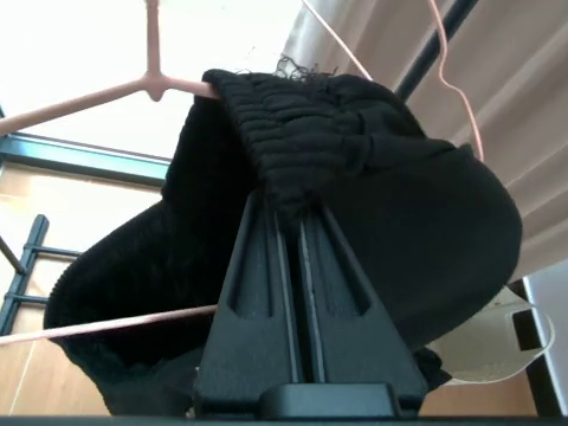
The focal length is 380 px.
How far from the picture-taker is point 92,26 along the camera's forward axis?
0.99m

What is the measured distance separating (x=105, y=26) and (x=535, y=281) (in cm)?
170.7

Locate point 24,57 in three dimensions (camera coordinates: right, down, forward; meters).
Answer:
(-0.790, -0.474, 1.085)

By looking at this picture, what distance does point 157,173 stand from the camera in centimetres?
139.5

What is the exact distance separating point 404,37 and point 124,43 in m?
0.77

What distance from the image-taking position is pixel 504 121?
2.596 feet

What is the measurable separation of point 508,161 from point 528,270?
783mm

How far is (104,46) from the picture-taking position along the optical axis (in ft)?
3.45

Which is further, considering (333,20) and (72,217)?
(72,217)

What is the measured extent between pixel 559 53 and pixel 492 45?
0.341 feet

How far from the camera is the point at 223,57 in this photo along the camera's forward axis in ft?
3.48

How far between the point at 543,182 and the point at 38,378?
1.40 meters

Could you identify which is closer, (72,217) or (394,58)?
(394,58)

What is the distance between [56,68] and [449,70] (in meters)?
1.10

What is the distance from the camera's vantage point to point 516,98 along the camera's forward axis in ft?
2.44

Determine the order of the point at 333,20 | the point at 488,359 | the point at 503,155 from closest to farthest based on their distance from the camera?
the point at 333,20 → the point at 503,155 → the point at 488,359

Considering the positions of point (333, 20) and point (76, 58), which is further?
point (76, 58)

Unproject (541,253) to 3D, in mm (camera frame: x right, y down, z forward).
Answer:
(877, 140, 1360)

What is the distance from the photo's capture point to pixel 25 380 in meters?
0.99

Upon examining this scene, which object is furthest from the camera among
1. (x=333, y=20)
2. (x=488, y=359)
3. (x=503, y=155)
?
(x=488, y=359)

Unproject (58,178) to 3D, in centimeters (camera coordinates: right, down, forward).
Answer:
(-82.2, -12.7, 131.7)

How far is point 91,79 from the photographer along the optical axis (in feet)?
3.80

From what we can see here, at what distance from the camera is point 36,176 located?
1.29m
